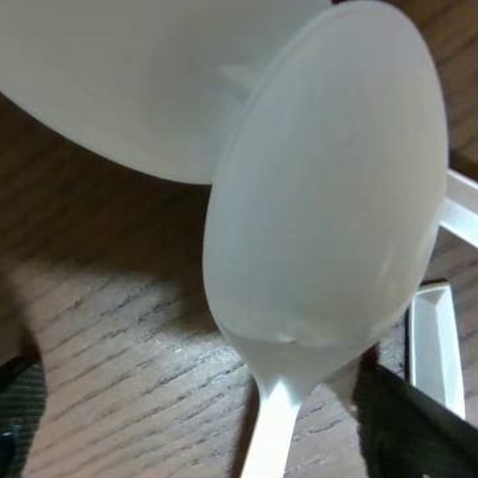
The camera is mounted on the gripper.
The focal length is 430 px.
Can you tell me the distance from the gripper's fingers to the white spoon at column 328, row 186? 5.5 centimeters
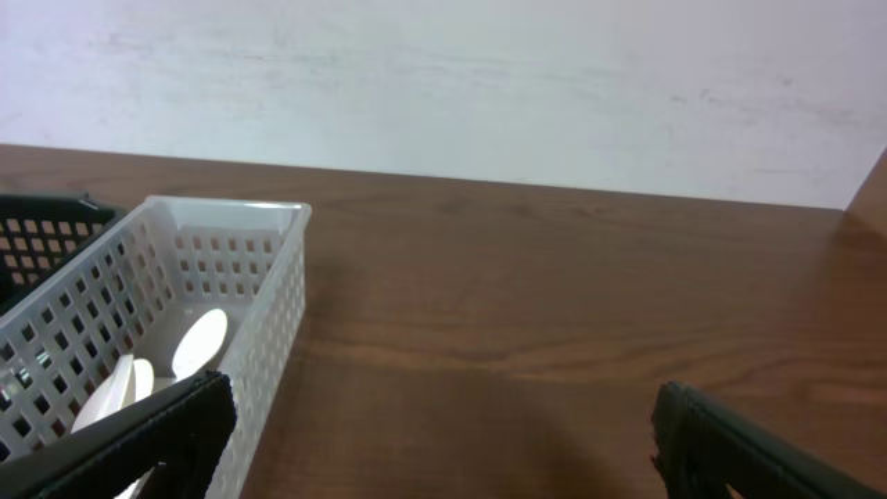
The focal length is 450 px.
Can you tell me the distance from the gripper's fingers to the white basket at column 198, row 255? 31.4 centimeters
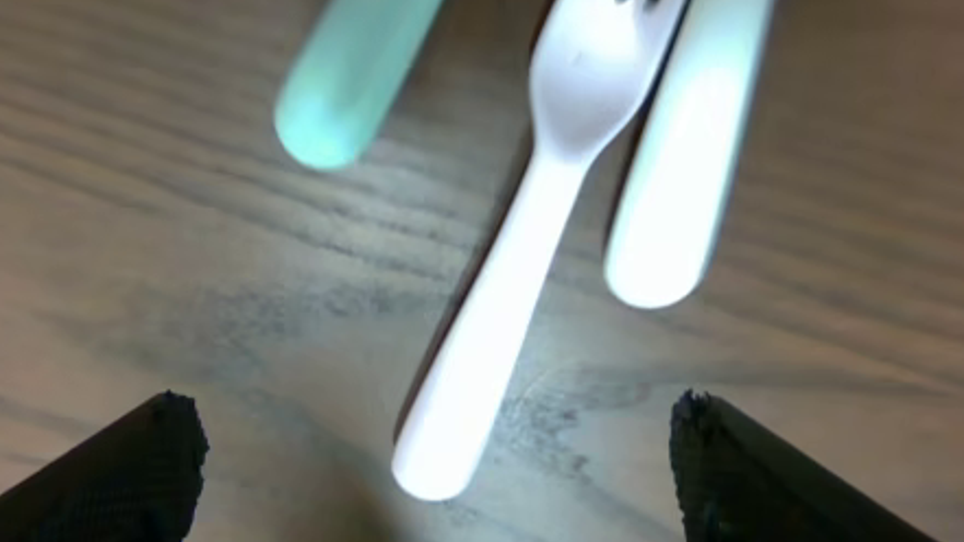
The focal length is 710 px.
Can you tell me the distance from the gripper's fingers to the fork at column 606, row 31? 9.1 centimeters
